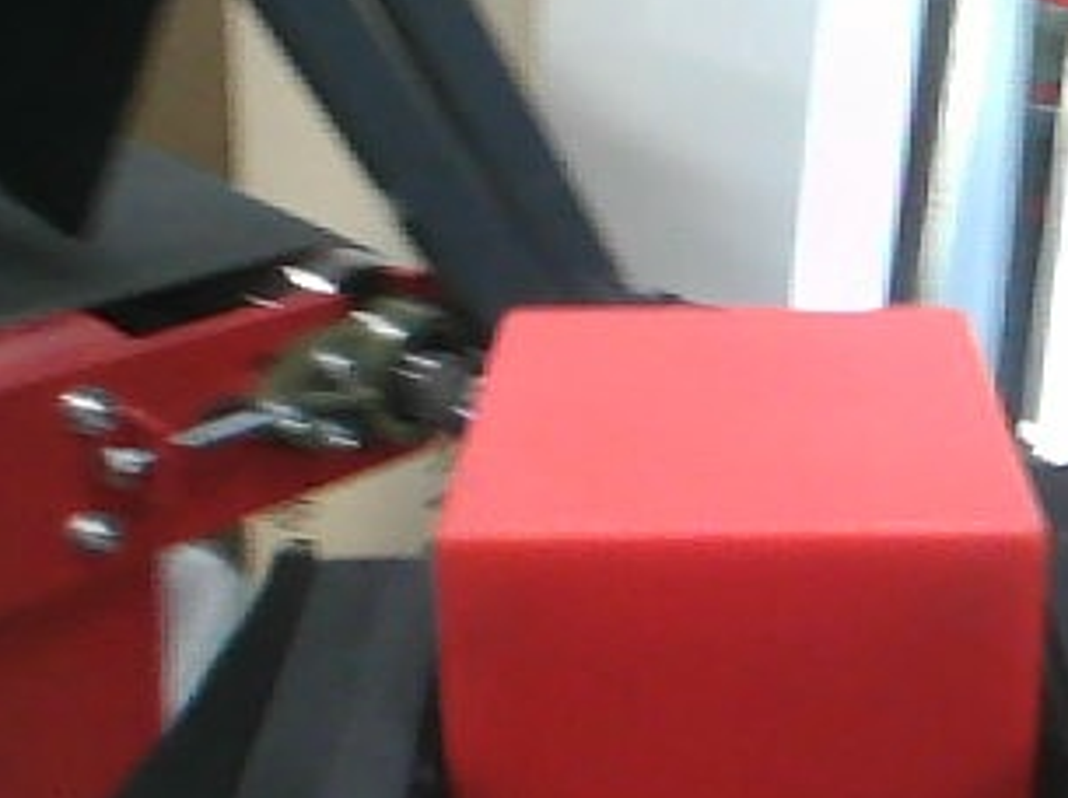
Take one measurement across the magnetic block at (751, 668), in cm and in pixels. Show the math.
Actual span: about 3.2 cm
Endpoints: (439, 668), (1045, 668)
Apparent span = 1045 - 439 = 606 px
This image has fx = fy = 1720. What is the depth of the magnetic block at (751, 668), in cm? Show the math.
Distance = focal length * actual span / apparent span = 1720 * 3.2 / 606 = 9.1 cm
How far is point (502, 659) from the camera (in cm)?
9.0
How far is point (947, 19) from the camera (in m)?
1.55
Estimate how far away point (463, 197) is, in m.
0.76
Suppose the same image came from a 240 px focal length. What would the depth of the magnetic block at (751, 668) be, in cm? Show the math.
Distance = focal length * actual span / apparent span = 240 * 3.2 / 606 = 1.3 cm
